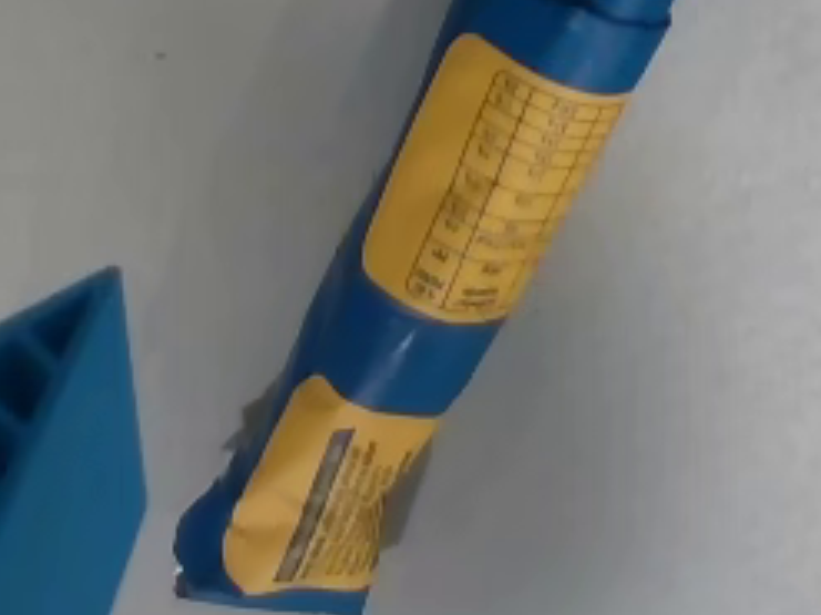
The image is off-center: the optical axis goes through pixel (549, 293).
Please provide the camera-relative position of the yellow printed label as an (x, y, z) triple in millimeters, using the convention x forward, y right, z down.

347, -16, -6

